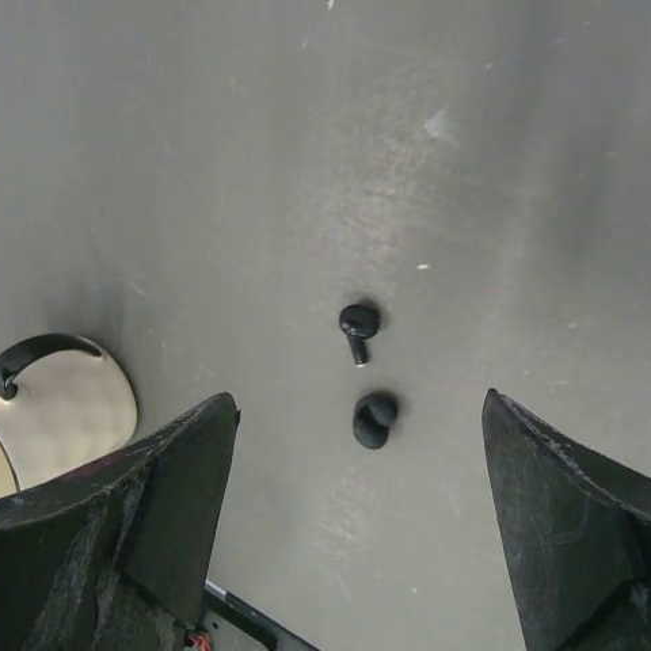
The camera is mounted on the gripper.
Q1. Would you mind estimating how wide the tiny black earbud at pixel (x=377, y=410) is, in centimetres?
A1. 2 cm

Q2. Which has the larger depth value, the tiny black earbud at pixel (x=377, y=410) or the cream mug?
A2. the cream mug

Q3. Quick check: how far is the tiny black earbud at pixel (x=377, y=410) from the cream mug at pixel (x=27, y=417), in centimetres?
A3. 20 cm

